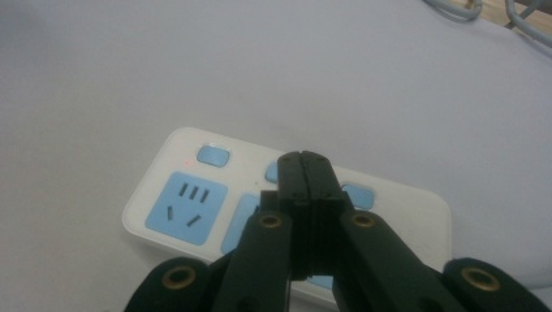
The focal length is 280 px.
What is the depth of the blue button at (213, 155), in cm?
16.8
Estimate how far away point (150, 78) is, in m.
0.238
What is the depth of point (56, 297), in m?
0.153
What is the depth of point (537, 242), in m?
0.175
